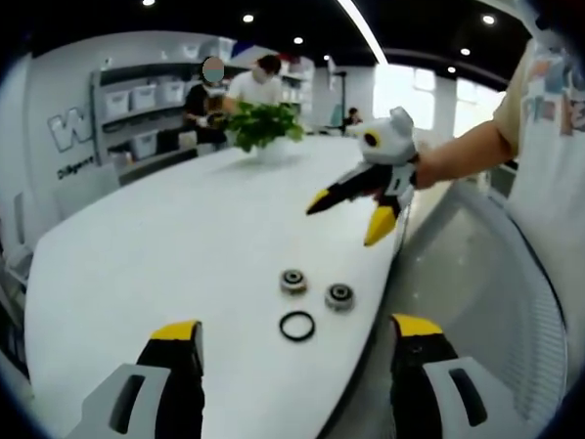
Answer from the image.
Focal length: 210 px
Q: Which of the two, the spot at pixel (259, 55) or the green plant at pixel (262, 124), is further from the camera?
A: spot at pixel (259, 55)
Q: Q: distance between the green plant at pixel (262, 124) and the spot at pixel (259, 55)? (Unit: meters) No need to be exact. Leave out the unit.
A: 3.41
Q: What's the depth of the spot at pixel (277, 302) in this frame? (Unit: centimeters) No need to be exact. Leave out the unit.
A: 28
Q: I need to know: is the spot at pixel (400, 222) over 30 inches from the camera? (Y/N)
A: N
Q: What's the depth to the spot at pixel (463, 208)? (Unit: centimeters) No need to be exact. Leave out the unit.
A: 24
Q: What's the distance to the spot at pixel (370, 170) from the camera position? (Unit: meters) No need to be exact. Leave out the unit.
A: 0.29
